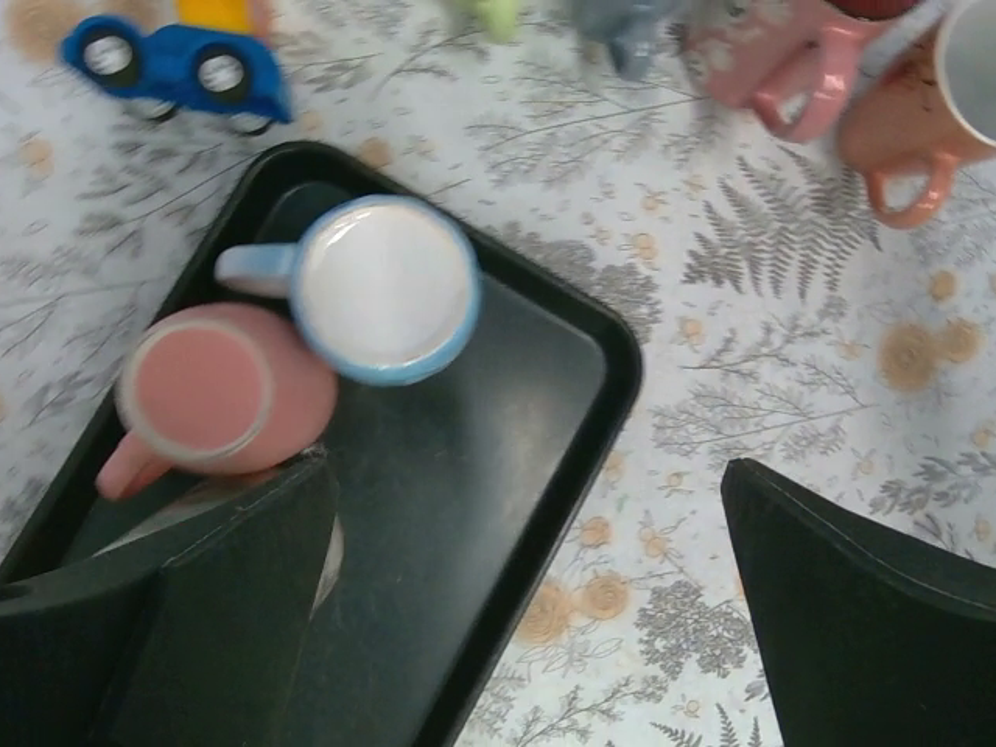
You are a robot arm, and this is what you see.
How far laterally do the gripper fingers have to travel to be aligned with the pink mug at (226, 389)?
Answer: That's 12.3 centimeters left.
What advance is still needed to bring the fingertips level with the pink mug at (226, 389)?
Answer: Looks like 8.4 centimeters.
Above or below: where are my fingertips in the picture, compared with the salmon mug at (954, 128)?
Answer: The fingertips appear below the salmon mug at (954, 128) in the picture.
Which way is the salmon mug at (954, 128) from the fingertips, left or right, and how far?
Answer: 21.0 centimeters right, approximately.
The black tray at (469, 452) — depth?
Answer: The depth is 38.4 centimeters.
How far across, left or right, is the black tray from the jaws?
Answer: Approximately 4.0 centimeters left.
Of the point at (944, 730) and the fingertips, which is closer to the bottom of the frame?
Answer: The point at (944, 730) is closer to the bottom edge than the fingertips.
